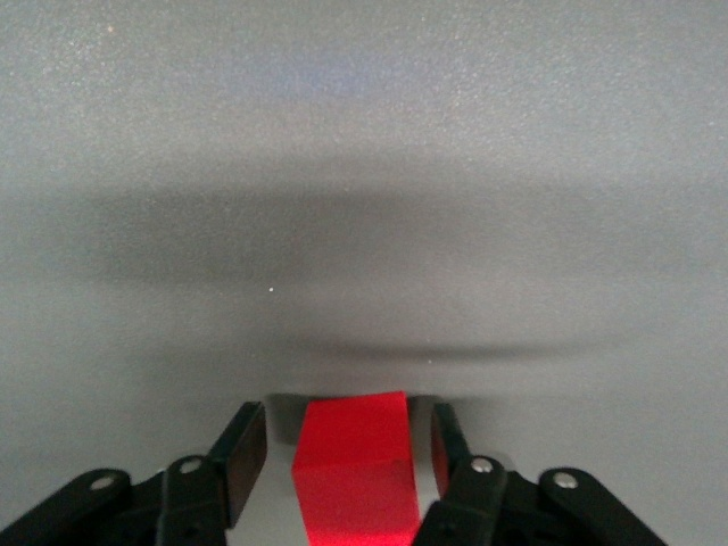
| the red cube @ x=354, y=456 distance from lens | 127 mm |
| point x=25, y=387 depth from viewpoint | 156 mm |
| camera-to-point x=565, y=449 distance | 161 mm |
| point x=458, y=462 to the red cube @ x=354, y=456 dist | 30 mm |
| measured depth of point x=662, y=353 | 150 mm |
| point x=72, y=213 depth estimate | 138 mm |
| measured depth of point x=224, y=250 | 141 mm |
